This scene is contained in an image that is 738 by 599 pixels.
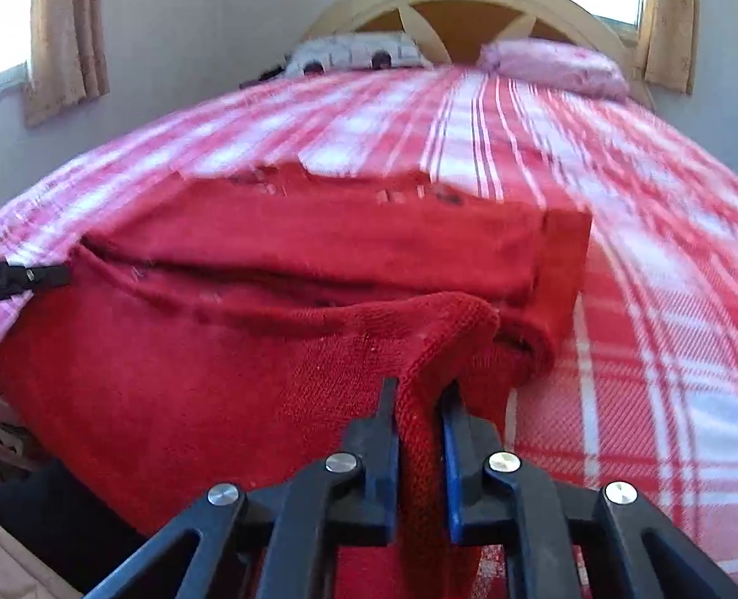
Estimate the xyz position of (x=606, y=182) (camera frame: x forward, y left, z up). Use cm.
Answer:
(40.1, -29.6, 14.8)

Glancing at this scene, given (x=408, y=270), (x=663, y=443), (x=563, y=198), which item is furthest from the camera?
(x=563, y=198)

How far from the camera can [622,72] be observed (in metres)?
1.264

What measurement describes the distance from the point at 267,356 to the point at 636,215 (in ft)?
1.221

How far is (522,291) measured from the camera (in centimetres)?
18.5

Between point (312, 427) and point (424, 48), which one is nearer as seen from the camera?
point (312, 427)

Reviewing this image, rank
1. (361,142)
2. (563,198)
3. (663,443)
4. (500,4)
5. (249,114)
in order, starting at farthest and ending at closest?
(500,4) > (249,114) > (361,142) > (563,198) > (663,443)

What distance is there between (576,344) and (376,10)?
197.3 centimetres

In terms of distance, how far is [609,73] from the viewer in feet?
3.520

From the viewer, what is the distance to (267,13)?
1673 millimetres

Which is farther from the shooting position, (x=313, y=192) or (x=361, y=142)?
(x=361, y=142)

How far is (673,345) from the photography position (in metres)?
0.177

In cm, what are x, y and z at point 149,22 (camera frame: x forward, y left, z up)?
(126.9, 112.1, 130.4)

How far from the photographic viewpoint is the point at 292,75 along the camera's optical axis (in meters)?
1.299

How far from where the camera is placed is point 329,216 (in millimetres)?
283

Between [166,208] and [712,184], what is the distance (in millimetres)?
810

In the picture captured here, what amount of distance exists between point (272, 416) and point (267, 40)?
2265 millimetres

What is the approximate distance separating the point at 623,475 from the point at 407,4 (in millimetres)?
2006

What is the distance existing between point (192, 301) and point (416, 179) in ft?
0.777

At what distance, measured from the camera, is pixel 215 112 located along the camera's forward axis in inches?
32.40

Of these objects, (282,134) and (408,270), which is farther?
(282,134)

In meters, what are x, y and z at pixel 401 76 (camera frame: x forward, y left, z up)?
(1.123, -0.089, 0.739)

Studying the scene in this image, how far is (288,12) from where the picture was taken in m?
1.647
